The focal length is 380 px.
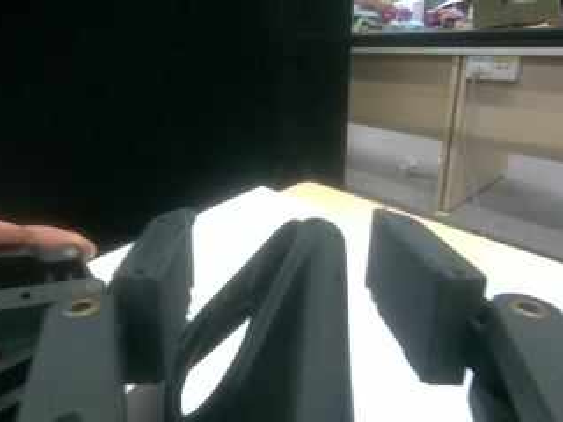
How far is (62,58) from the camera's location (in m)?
0.963

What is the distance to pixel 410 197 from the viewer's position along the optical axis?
194.3cm

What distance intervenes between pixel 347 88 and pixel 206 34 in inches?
20.07

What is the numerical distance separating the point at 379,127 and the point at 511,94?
0.564 metres

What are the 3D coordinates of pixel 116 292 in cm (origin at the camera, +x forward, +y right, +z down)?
(7.0, -3.1, 1.6)

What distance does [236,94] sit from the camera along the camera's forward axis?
1.397 m

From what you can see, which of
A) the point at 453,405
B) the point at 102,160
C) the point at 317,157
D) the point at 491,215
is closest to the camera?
the point at 453,405

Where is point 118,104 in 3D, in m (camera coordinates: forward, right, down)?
(1.101, -0.486, -0.318)

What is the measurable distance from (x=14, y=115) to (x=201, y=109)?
57.7 centimetres

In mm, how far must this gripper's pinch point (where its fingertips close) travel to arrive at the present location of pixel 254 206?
427

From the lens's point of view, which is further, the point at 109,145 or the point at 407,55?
the point at 407,55

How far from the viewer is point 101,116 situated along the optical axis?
3.512 feet

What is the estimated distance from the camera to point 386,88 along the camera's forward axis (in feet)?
5.765

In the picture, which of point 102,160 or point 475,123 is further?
point 475,123

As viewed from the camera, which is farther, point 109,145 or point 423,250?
point 109,145

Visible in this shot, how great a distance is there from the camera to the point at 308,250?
0.306 feet

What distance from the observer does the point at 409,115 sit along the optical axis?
1731 millimetres

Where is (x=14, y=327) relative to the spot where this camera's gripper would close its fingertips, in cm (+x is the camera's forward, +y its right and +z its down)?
(1.1, -9.1, 3.2)

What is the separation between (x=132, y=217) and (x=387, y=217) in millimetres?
1235

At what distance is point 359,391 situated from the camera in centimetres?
27.5

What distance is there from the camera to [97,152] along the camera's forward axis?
108.6cm

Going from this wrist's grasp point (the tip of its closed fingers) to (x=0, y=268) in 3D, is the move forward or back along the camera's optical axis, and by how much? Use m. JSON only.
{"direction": "forward", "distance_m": 0.020}

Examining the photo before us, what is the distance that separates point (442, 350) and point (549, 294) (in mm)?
369

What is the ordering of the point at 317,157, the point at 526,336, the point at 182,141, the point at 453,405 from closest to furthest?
the point at 526,336, the point at 453,405, the point at 182,141, the point at 317,157

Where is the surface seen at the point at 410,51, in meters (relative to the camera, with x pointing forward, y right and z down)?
(1.606, 0.523, -0.649)

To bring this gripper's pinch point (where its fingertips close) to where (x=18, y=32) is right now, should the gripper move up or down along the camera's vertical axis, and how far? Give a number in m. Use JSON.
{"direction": "up", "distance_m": 0.448}

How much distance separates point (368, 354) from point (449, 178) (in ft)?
5.128
